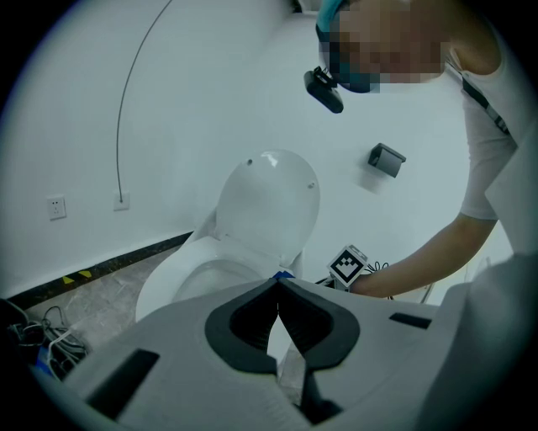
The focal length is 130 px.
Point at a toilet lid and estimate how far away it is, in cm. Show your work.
Position in the image: (267, 207)
Edges: (226, 182), (315, 221)
Span in pixels = sqrt((315 - 226)^2 + (221 - 182)^2) = 97 px
True span: about 36.2 cm
Depth = focal length * true span / span in pixels = 130 * 36.2 / 97 = 48.5 cm
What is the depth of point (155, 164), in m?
0.536
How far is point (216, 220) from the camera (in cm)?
47.3
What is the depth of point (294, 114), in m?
0.656
